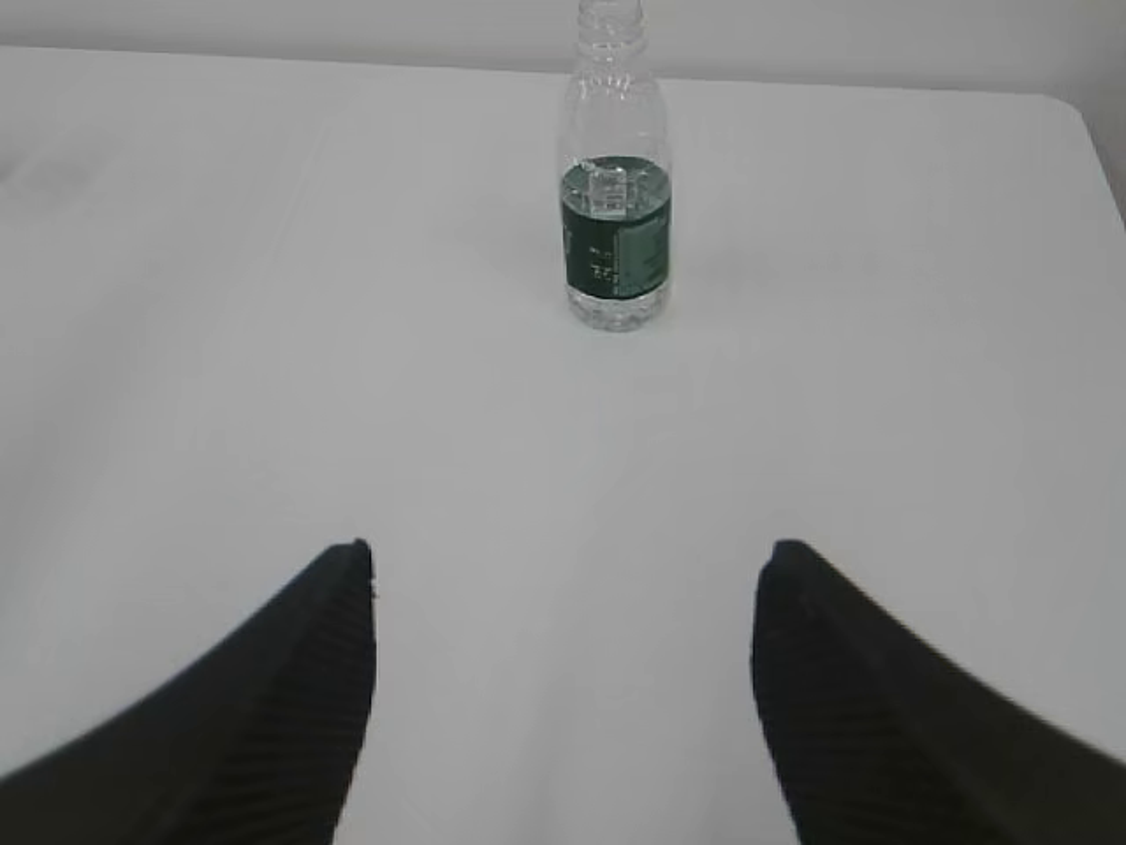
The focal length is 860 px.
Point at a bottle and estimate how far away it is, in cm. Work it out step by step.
Position in the image: (616, 157)
Edge pixels: (560, 167), (669, 162)
Span in pixels = √((669 - 560)² + (167 - 162)²) = 109 px
Actual span ≈ 5.6 cm
Distance = focal length × actual span / span in pixels = 860 × 5.6 / 109 = 44.2 cm
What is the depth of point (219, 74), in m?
0.70
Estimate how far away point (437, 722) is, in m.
0.35
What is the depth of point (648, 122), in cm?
42.5
